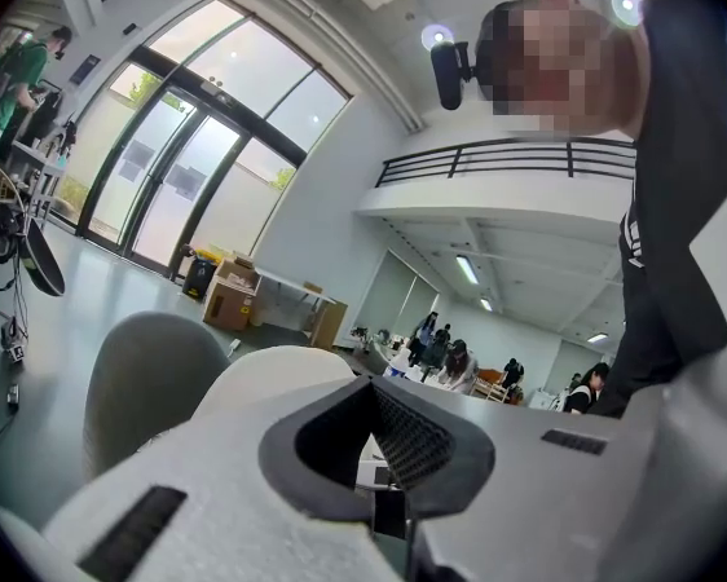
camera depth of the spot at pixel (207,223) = 2.20 meters.
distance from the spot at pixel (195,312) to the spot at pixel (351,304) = 2.74 meters.
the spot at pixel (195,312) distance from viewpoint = 1.80 meters.
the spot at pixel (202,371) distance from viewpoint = 0.33 meters.
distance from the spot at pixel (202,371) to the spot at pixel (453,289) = 6.78 meters.
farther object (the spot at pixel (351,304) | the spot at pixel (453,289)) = The spot at pixel (453,289).
